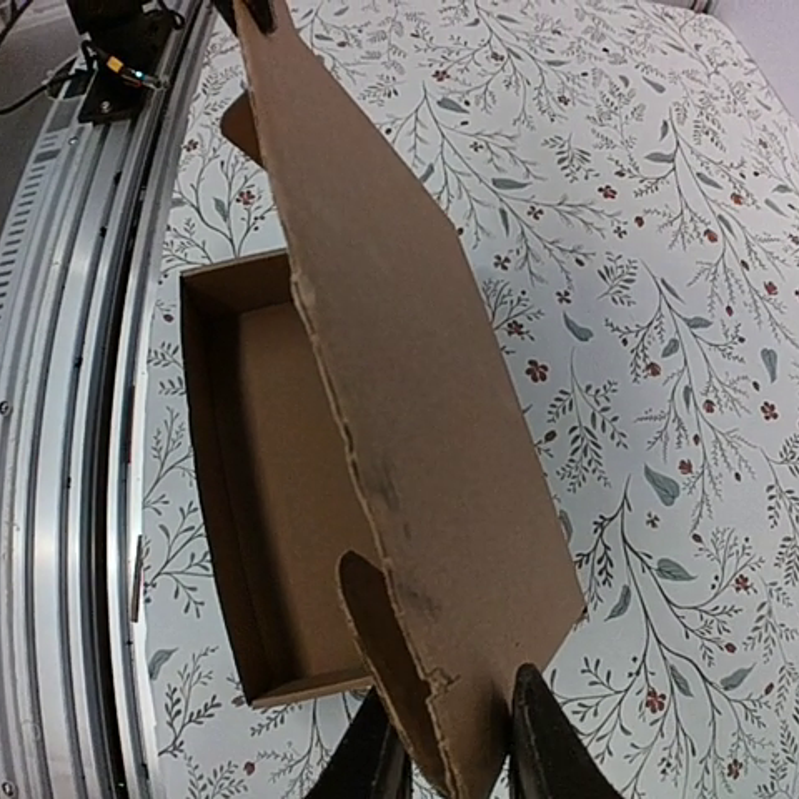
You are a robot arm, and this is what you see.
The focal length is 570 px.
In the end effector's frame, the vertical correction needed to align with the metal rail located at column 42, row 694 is 0.206 meters down.
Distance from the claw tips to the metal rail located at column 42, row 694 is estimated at 0.354 meters.
